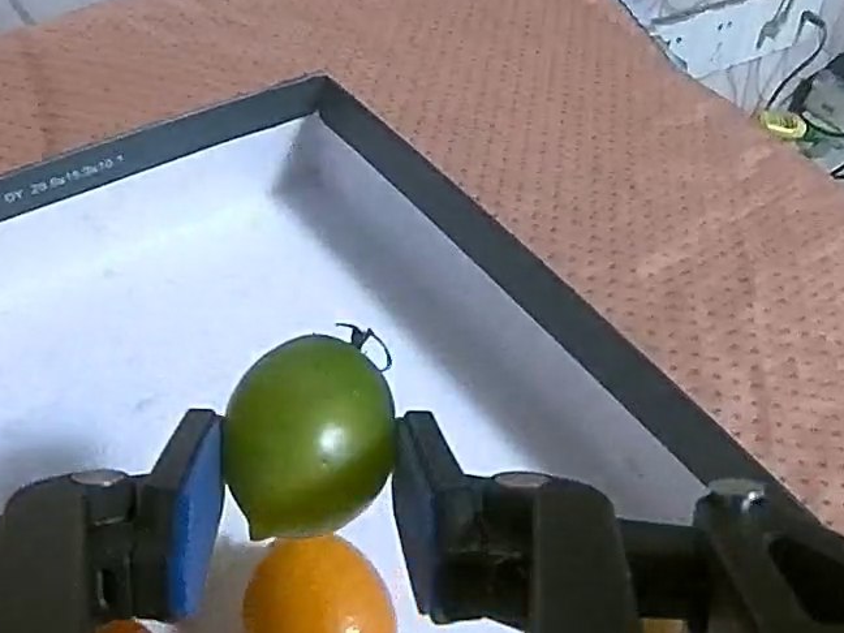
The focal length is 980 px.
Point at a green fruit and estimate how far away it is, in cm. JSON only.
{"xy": [309, 416], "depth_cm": 14.4}
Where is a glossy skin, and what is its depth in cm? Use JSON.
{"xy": [315, 610], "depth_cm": 18.3}
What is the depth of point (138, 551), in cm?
10.5
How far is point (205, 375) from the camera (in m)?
0.27
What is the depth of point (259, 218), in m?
0.32
